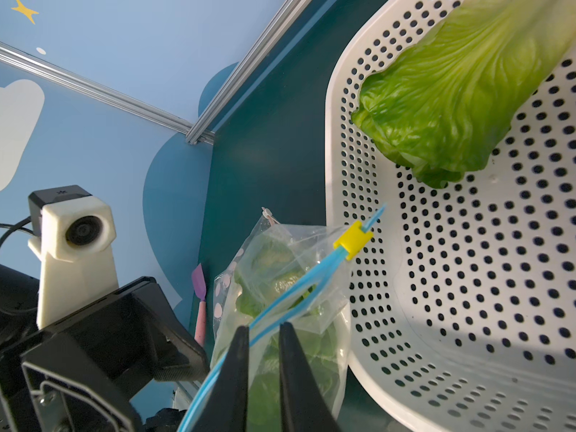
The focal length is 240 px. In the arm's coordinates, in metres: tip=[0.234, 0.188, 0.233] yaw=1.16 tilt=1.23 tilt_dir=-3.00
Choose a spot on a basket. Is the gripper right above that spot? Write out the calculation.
Basket: pixel (475, 294)
Where the gripper would land: (477, 340)
Error right in the image ≈ 0.008 m
Error up in the image ≈ 0.033 m
Image right, in the arm's axes = (cos(yaw), sin(yaw)) = (cos(1.16), sin(1.16)) = (0.399, 0.917)
Image up, in the arm's axes = (-sin(yaw), cos(yaw)) = (-0.917, 0.399)
Move = error right × image right + error up × image up = 0.008 × (0.399, 0.917) + 0.033 × (-0.917, 0.399) = (-0.027, 0.021) m
Target = tip + move = (0.234, 0.188) + (-0.027, 0.021) = (0.207, 0.209) m
Distance to move = √((-0.027)² + 0.021²) = 0.034 m
Lined up (within 0.02 m)? 0.034 ≥ 0.02, so no
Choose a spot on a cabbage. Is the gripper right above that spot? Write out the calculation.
Cabbage: pixel (439, 107)
Where the gripper would land: (477, 340)
Error right in the image ≈ 0.053 m, ignoring height (the point only appears left of the landing spot because of the viewpoint)
Error up in the image ≈ 0.145 m
Image right, in the arm's axes = (cos(yaw), sin(yaw)) = (cos(1.16), sin(1.16)) = (0.399, 0.917)
Image up, in the arm's axes = (-sin(yaw), cos(yaw)) = (-0.917, 0.399)
Move = error right × image right + error up × image up = 0.053 × (0.399, 0.917) + 0.145 × (-0.917, 0.399) = (-0.112, 0.106) m
Target = tip + move = (0.234, 0.188) + (-0.112, 0.106) = (0.122, 0.294) m
Distance to move = √((-0.112)² + 0.106²) = 0.154 m
Lined up (within 0.02 m)? 0.154 ≥ 0.02, so no
